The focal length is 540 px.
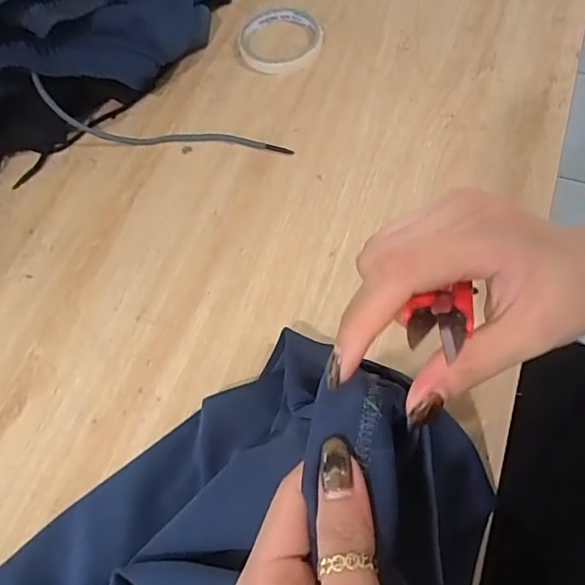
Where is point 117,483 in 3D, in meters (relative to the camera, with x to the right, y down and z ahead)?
(-0.120, 0.131, 0.393)

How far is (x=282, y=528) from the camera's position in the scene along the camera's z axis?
0.633 ft

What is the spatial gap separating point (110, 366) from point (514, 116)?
425mm

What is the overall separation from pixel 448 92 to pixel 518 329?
394 millimetres

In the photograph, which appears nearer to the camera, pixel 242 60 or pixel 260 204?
pixel 260 204

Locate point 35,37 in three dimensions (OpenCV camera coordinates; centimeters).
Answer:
(-21.9, -21.8, 47.1)

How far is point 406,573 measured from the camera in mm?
316

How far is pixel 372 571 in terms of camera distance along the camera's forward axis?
0.570ft

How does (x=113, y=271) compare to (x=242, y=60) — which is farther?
(x=242, y=60)

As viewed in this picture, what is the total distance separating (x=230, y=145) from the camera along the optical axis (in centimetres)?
51.9

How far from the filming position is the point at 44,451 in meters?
0.418

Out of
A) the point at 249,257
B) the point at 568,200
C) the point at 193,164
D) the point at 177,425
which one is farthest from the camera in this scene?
the point at 568,200

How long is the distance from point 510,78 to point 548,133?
0.072 m

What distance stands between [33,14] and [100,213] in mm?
172

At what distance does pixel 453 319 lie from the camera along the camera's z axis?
0.594 ft

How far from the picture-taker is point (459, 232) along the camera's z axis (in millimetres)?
187

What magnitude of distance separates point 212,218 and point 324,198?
0.101m

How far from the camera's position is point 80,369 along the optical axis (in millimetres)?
442

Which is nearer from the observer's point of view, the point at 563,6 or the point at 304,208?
the point at 304,208

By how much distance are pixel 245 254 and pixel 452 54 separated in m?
0.304

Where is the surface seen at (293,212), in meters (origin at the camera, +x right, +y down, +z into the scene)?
(0.002, -0.071, 0.480)

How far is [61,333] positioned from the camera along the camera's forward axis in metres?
0.456

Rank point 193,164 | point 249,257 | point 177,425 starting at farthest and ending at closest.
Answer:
1. point 193,164
2. point 249,257
3. point 177,425
